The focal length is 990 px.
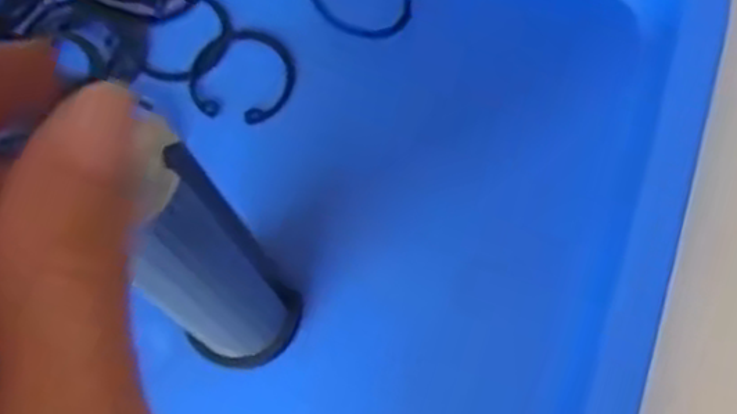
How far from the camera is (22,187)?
0.480 feet

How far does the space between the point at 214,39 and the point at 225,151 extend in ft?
0.14

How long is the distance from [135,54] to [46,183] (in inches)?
8.64

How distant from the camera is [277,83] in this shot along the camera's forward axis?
0.35m

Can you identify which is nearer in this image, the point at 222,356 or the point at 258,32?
the point at 222,356

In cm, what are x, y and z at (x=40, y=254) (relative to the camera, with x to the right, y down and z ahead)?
(-4.4, 0.6, 14.2)

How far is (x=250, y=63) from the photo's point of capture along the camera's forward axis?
35.6 cm

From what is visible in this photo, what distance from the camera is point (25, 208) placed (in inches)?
5.70

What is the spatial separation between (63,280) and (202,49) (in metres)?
0.23

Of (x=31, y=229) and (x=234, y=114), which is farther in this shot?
(x=234, y=114)

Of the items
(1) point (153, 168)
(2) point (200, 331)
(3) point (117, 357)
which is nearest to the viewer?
(3) point (117, 357)

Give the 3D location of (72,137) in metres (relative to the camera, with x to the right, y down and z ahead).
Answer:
(-0.043, -0.010, 0.151)

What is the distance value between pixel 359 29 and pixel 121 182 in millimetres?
205

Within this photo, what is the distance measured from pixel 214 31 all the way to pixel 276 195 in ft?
0.22

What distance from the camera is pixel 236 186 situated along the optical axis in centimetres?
34.3

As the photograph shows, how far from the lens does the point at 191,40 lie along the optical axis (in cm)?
36.0

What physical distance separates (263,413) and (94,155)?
0.18 meters

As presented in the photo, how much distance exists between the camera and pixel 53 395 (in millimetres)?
133

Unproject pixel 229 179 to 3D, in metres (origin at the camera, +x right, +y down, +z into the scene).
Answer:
(-0.047, -0.010, 0.344)

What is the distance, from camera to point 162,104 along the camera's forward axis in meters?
0.35

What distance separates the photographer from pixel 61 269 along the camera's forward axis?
0.467ft

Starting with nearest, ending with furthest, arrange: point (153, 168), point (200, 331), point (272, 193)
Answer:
point (153, 168) → point (200, 331) → point (272, 193)

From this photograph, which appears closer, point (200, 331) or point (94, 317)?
point (94, 317)
